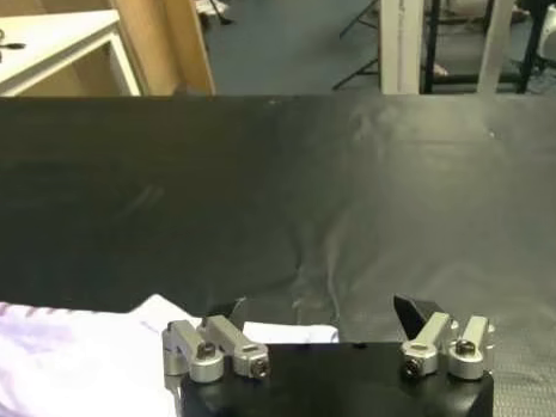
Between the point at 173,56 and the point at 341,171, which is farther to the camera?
the point at 173,56

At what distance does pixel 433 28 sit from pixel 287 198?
6.493 ft

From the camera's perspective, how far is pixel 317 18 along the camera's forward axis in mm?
3667

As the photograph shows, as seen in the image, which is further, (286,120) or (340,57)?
(340,57)

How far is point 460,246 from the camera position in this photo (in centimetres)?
31.4

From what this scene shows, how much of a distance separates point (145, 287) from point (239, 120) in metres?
0.279

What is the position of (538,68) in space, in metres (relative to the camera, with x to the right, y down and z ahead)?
(1.537, -0.826, 2.218)

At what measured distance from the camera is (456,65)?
2.429 metres

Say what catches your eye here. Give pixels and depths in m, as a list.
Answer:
- lavender cloth (40,357): 0.272 m

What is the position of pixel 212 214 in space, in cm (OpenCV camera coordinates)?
(-6.4, 0.6, 39.3)

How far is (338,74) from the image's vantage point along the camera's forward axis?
8.618ft

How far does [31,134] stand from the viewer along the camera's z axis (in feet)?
1.939

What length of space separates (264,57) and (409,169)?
2.888 meters

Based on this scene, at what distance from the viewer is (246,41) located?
3415 millimetres

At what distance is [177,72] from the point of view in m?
2.461

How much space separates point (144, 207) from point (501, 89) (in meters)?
2.261

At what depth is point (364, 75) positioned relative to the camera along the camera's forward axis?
2462 millimetres

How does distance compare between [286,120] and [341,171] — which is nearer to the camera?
[341,171]
